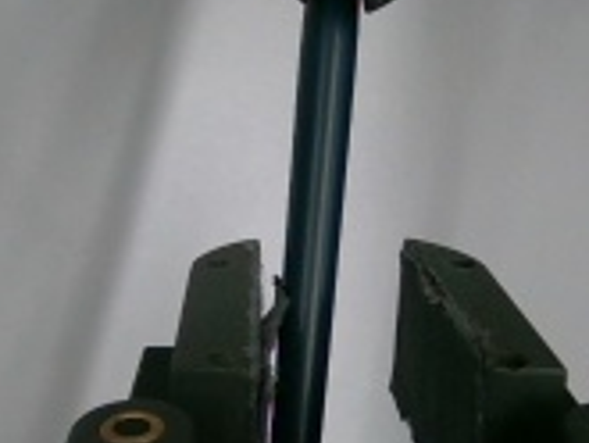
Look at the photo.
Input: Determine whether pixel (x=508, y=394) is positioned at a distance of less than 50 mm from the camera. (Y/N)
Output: N
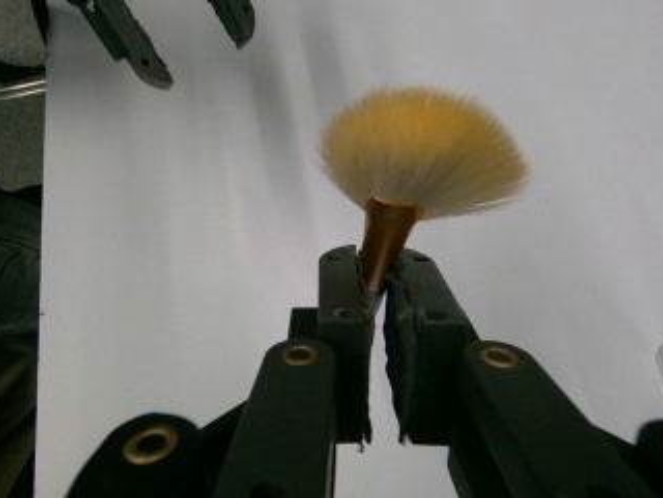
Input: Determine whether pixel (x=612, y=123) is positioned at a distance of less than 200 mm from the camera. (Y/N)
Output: N
